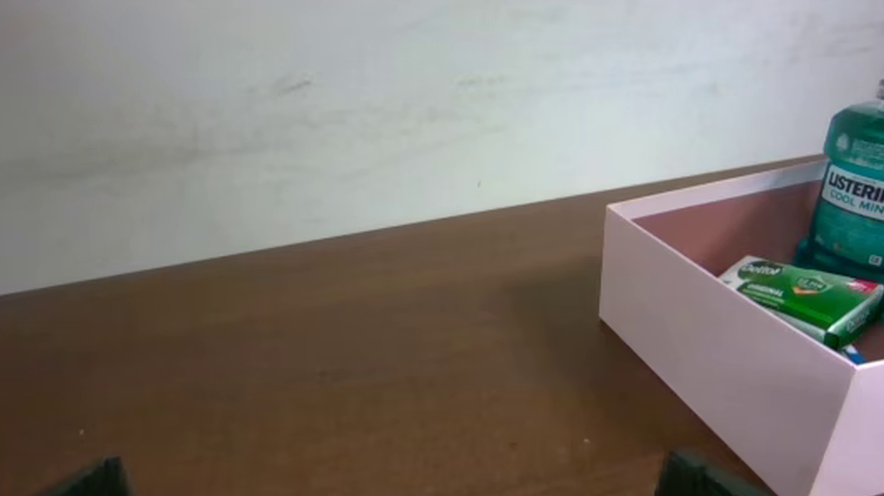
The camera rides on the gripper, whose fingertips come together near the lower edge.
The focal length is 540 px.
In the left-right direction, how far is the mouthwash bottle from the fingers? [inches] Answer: right: 12.4 inches
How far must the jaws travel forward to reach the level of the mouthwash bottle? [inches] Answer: roughly 10.6 inches
